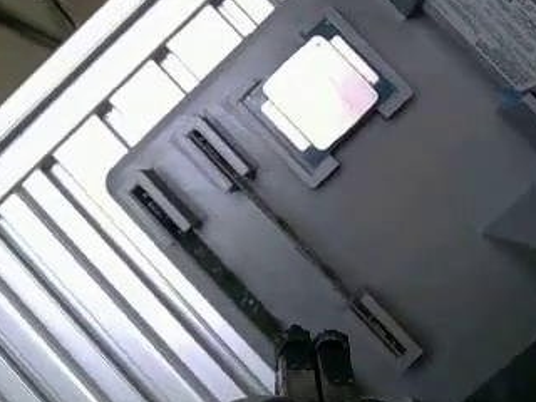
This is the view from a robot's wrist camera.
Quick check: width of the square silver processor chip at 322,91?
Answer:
5.0 centimetres
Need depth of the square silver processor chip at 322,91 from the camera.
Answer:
30.0 centimetres
